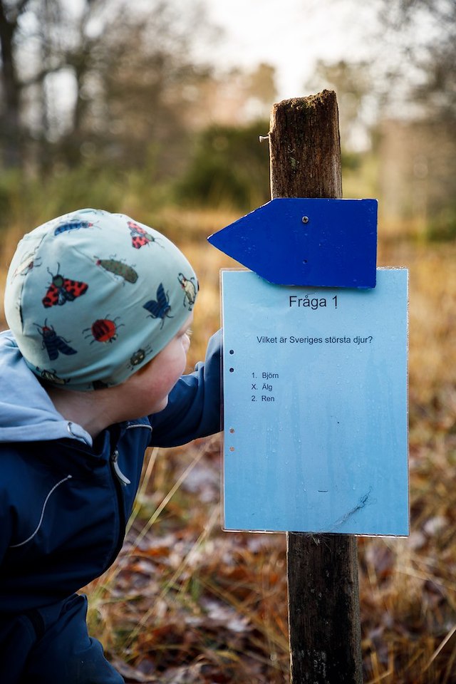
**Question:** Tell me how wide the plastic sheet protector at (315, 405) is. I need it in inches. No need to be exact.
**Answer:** 8

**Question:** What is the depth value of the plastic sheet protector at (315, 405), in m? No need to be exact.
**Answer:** 1.15

